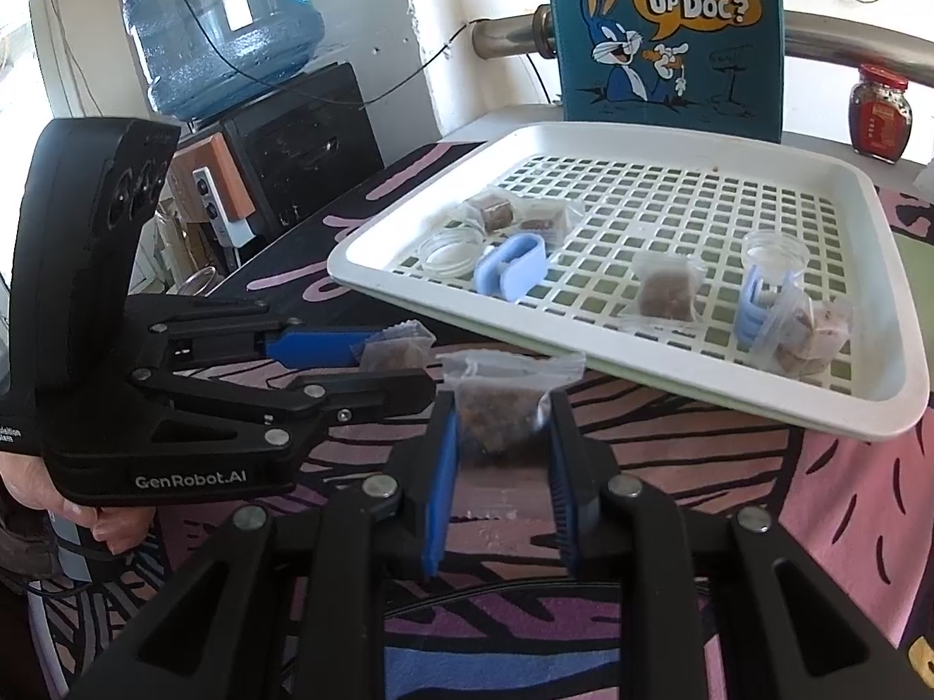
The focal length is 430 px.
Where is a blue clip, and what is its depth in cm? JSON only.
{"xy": [513, 268], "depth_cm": 21.4}
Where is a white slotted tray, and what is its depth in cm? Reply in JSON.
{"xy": [658, 189], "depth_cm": 29.7}
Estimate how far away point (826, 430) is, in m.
0.108
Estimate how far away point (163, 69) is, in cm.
33.5
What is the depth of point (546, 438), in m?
0.114
